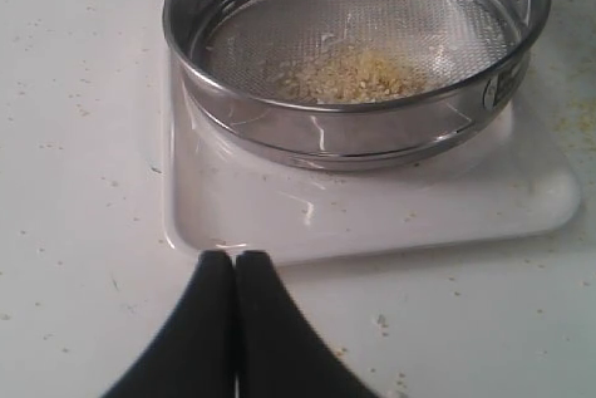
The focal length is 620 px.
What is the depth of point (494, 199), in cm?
29.9
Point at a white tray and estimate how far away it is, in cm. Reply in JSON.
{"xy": [350, 217], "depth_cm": 29.7}
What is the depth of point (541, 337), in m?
0.247
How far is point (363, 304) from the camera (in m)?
0.263
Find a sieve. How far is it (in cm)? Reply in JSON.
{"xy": [350, 127], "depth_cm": 28.0}
